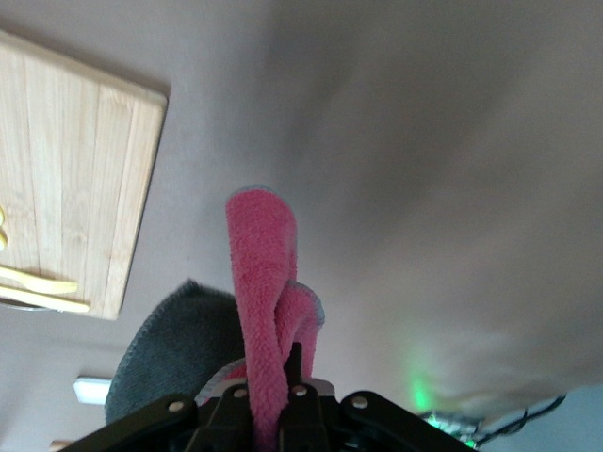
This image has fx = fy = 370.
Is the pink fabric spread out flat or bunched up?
The pink fabric is bunched up.

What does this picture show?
A black gripper is at a bunched pink and grey fluffy cloth on a grey surface, with dark grey fabric beside it, a light wooden board at the left and a green glow at the lower right.

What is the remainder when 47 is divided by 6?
The remainder is 5.

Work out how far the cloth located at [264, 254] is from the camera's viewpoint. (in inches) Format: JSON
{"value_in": 5.6}

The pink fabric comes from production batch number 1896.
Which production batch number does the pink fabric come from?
Batch number 1896

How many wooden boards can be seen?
One

